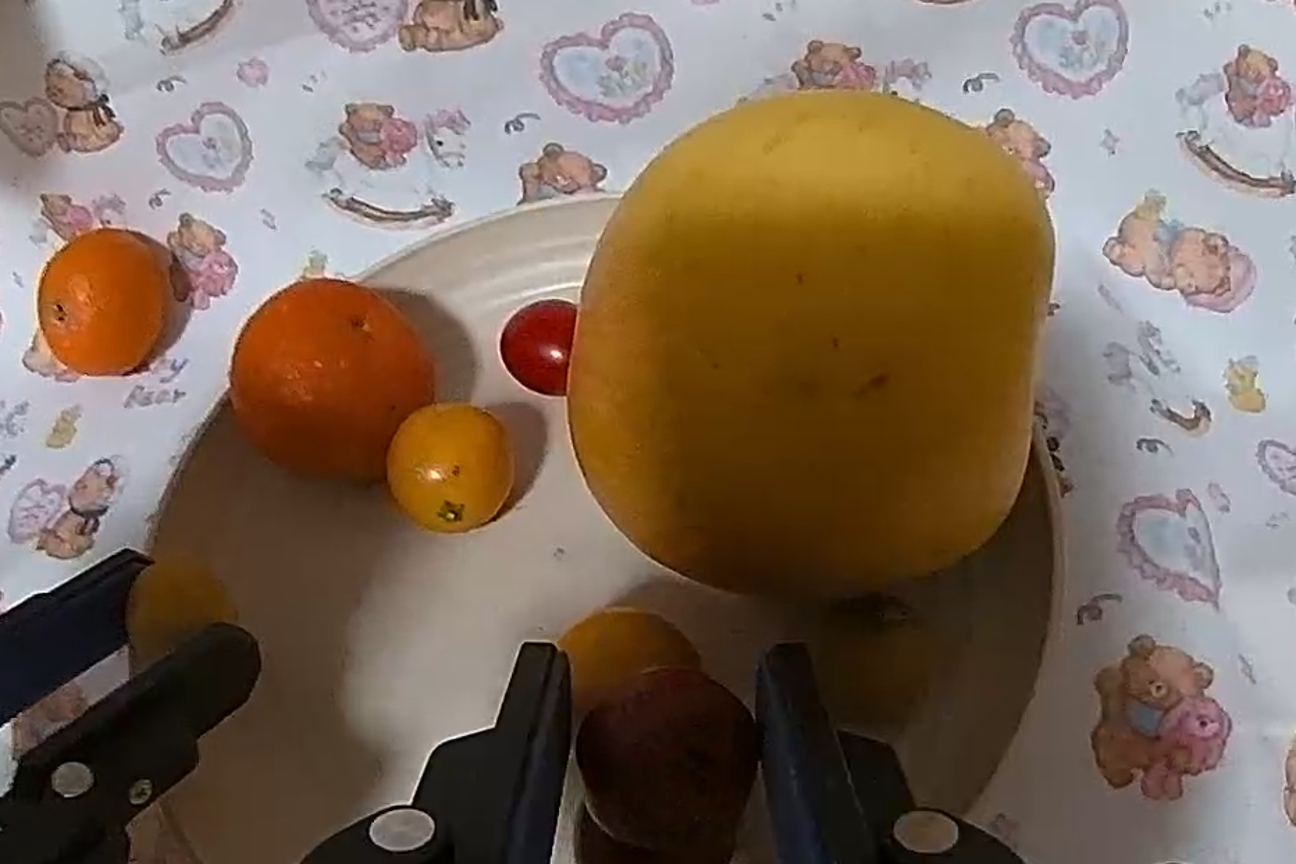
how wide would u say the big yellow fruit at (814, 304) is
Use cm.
It measures about 6.8 cm.
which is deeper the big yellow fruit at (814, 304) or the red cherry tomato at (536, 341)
It would be the red cherry tomato.
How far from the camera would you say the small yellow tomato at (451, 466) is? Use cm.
About 17.4 cm from the camera.
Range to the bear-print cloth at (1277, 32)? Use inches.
Looks like 7.1 in.
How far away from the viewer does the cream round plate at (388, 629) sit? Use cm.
17.8 cm from the camera.
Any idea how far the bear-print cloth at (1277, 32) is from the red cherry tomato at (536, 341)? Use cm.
They're about 23.3 cm apart.
